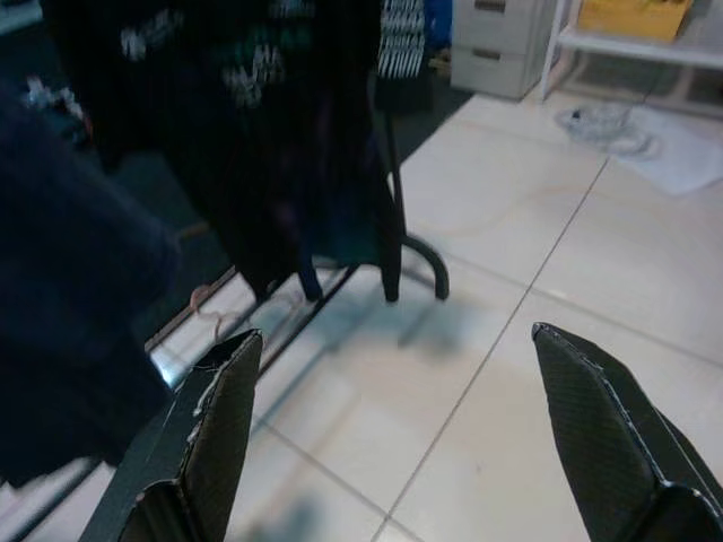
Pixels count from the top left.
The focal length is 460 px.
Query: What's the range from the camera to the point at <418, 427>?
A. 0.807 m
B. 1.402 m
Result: A. 0.807 m
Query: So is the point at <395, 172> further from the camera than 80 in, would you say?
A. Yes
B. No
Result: B. No
